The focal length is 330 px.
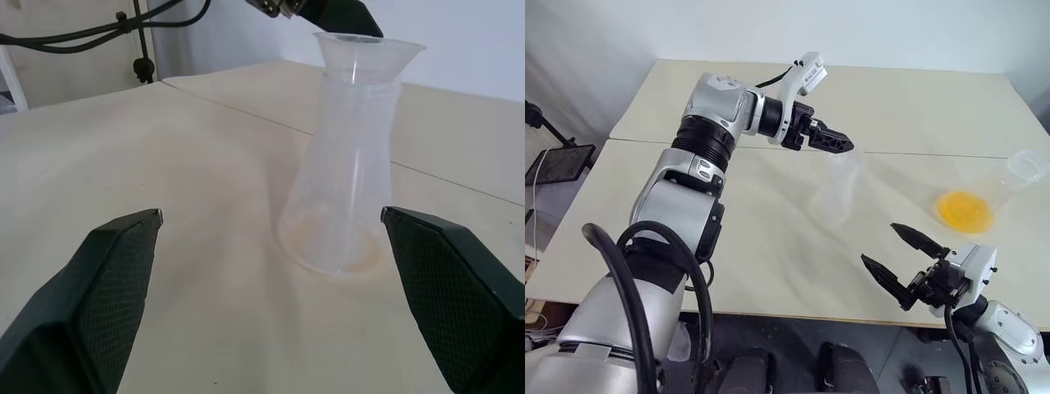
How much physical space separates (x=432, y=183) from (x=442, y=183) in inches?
0.49

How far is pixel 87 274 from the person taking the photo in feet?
0.202

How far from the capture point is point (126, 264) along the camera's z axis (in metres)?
0.074

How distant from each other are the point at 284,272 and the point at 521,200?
0.251 metres

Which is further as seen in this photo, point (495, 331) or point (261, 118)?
point (261, 118)

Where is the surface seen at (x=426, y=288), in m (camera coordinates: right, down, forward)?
(0.040, 0.022, 0.077)

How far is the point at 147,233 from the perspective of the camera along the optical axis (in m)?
0.088

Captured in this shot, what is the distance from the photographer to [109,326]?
0.065 m

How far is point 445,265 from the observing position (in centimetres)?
7.0

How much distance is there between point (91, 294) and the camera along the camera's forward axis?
0.059 metres

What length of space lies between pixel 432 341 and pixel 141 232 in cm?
7.6

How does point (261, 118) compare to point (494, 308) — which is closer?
point (494, 308)

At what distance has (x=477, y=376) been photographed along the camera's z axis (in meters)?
0.061

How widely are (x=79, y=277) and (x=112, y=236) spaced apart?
0.042ft

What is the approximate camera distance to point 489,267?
0.063 m

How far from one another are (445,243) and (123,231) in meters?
0.072

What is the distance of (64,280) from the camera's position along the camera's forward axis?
6.1 centimetres

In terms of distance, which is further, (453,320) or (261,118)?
(261,118)

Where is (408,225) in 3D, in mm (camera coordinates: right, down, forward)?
(41, 8, 87)

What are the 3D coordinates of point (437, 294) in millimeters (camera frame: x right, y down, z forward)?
(41, 22, 73)

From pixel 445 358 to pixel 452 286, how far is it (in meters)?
0.016
